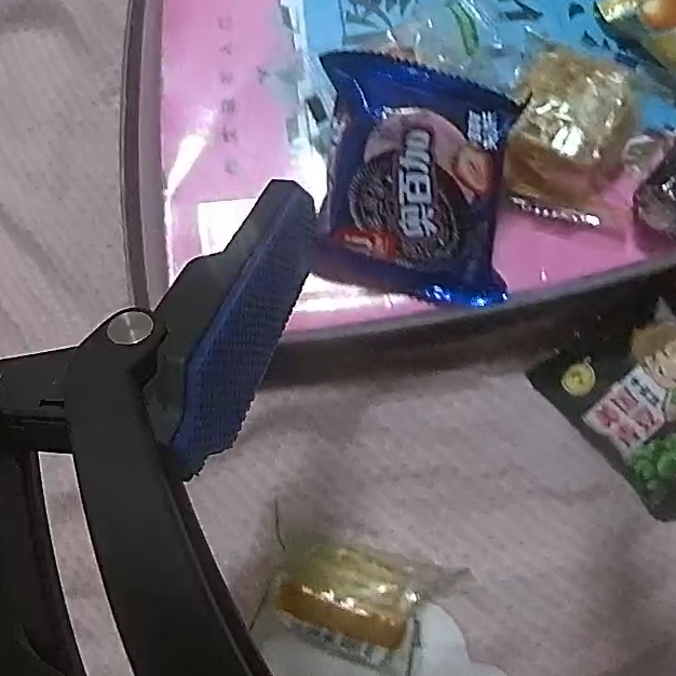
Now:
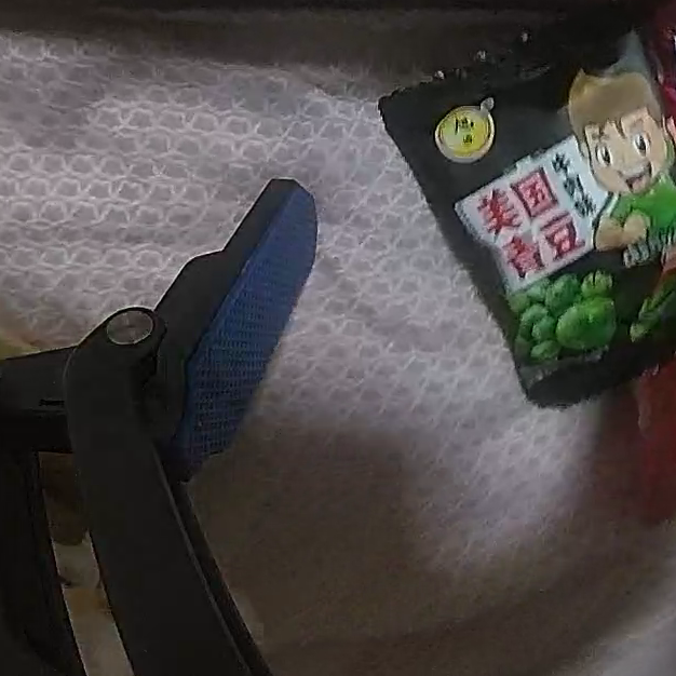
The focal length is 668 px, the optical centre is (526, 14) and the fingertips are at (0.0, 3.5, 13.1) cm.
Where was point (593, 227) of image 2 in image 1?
[662, 410]
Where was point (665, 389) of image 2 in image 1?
out of view
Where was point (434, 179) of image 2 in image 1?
[568, 407]
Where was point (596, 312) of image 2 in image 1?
out of view
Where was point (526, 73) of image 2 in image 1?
[604, 338]
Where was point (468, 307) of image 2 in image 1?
[604, 472]
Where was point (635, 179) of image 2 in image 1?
out of view
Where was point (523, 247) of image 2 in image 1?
[625, 430]
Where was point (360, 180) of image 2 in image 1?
[525, 418]
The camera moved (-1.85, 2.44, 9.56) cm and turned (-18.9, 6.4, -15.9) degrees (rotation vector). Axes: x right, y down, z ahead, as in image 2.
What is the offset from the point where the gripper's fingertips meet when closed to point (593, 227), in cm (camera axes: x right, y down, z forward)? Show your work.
In image 1: (662, 410)
Lens distortion: large, but it has little effect on this depth
With the camera's turn undone = (662, 410) rotated by (18.9, -6.4, 15.9) degrees = (504, 162)
Disparity in x = 504 - 593 = -89 px
Pixels from centre = 504 - 526 = -22 px
Depth = (focal length × move right - pixels from centre × move ahead) / disparity = (668 × (-1.85) - (-22) × 9.56) / (-89) = (-1235.8 - (-210.32)) / (-89) = -1025.48 / (-89) = 11.5 cm
Right of the camera = (x - centre x) × depth / focal length = (593 - 526) × 11.5 / 668 = 1.2 cm
Down from the camera = (y - centre y) × depth / focal length = (227 - 14) × 11.5 / 668 = 3.7 cm
Offset = (right, down, depth) - fingertips = (1.2, 3.7, 11.5) - (0.0, 3.5, 13.1) = (1.2, 0.2, -1.6) cm
Is that point where the fingertips would close? yes
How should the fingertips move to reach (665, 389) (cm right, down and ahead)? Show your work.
In image 1: out of view, so can't triangulate
Depth ≈ 11.9 cm
Right of the camera ≈ 2.8 cm
Down from the camera ≈ 7.6 cm
Offset = (right, down, depth) - fingertips = (2.8, 7.6, 11.9) - (0.0, 3.5, 13.1) = (2.8, 4.1, -1.2) cm
Is that point where the fingertips would close? no
